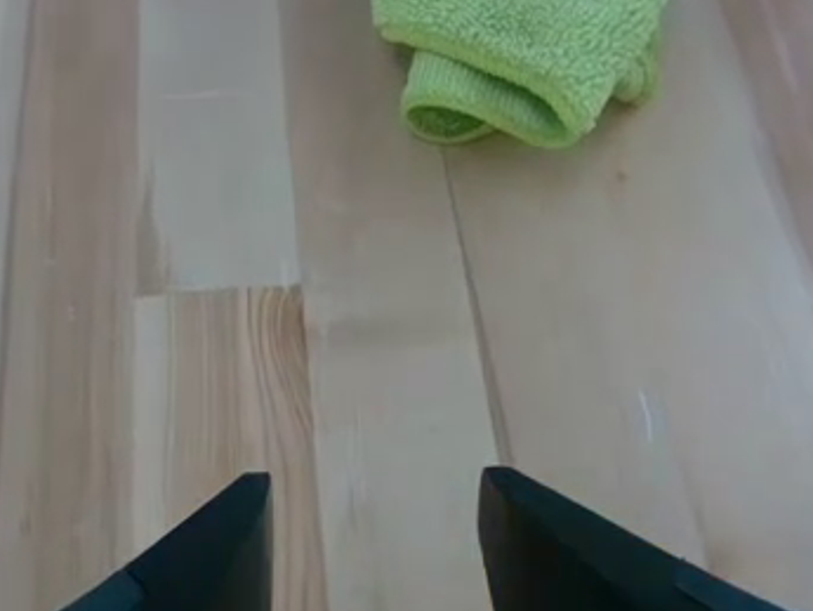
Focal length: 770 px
Moving straight along its axis, the tool tip reaches the level of the green towel @ [521, 12] after 0.124 meters.
In the wrist camera view, aligning the jaws with the green towel @ [521, 12] takes a move of 0.047 meters right and 0.076 meters up.
